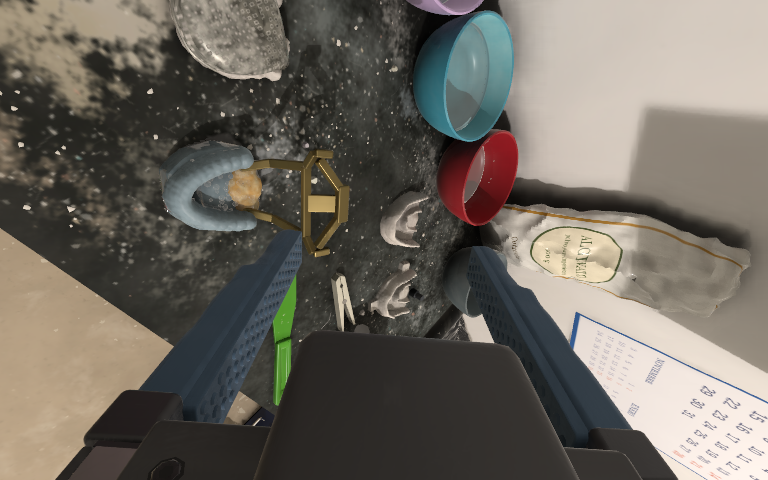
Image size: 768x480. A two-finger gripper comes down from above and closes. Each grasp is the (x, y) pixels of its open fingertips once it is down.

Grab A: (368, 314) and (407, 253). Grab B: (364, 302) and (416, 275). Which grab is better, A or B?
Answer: B

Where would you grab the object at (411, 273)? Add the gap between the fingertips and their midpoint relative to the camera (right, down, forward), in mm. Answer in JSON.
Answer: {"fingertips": [[389, 320], [394, 267]], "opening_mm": 77, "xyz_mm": [10, 68, 427]}

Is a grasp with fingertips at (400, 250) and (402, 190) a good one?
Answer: Yes

